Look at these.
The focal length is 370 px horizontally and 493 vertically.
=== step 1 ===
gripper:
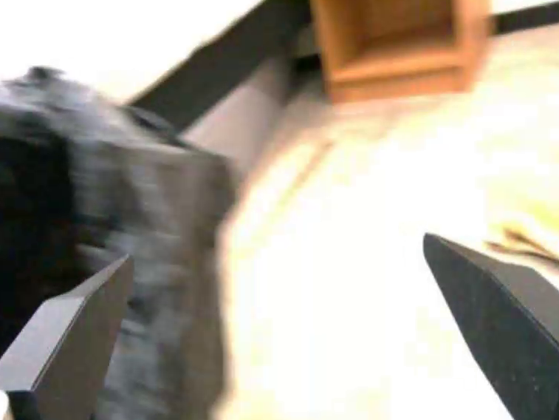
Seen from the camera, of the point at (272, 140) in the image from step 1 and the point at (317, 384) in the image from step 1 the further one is the point at (272, 140) in the image from step 1.
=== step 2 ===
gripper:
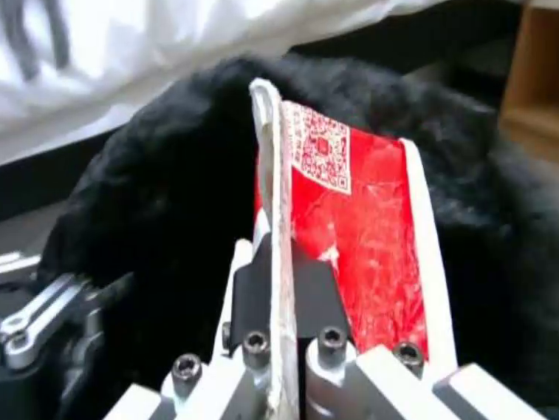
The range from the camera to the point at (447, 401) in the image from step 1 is 43.9 centimeters.
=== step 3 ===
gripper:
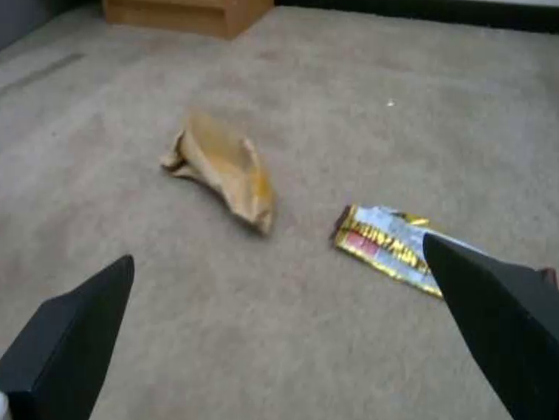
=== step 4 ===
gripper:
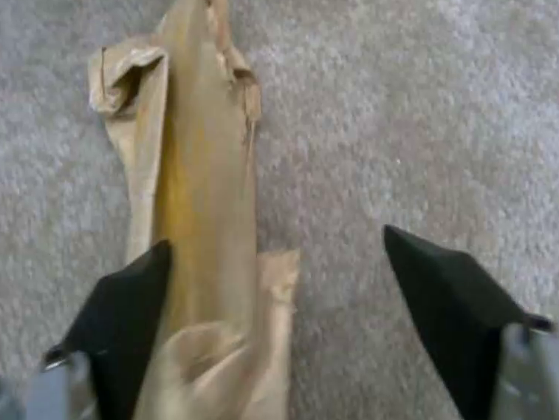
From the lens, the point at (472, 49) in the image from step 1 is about 97.5 centimeters away.
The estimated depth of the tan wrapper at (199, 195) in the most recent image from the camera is 15.7 centimeters.
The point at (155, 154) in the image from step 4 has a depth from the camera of 15.4 centimeters.
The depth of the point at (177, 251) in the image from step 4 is 15.3 centimeters.
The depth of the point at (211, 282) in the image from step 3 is 35.8 centimeters.
